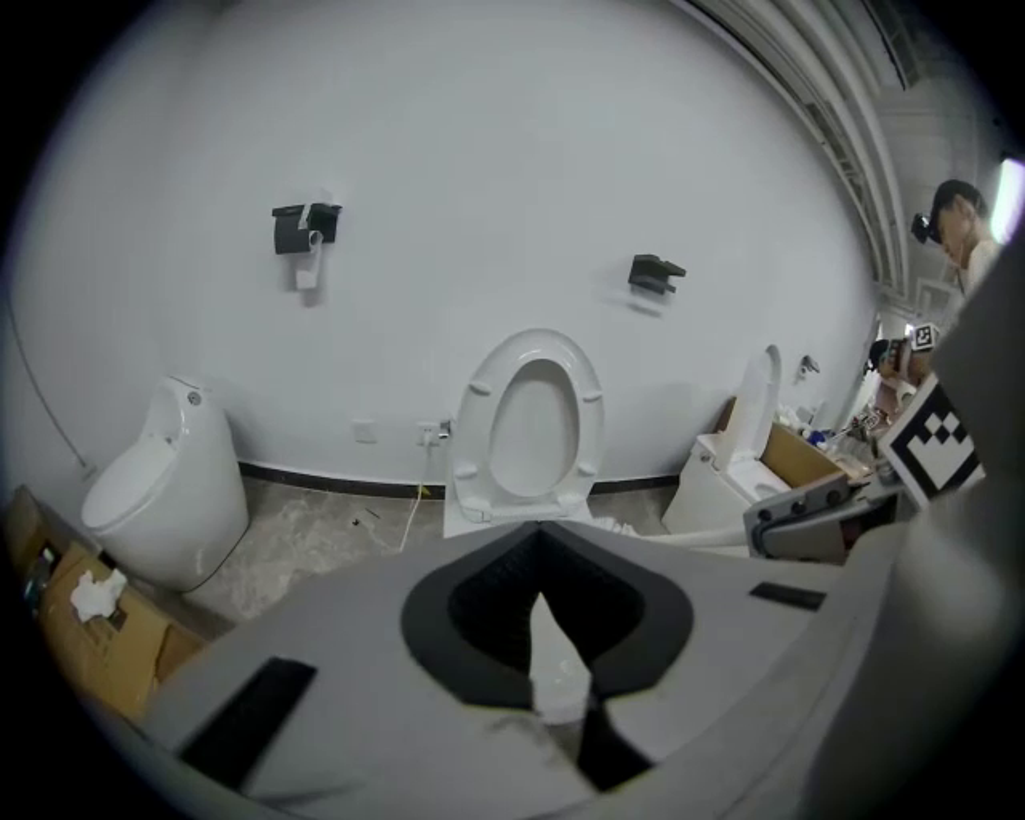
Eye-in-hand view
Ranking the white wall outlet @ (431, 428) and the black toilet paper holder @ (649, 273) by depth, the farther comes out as the white wall outlet.
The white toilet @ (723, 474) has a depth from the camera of 775 mm.
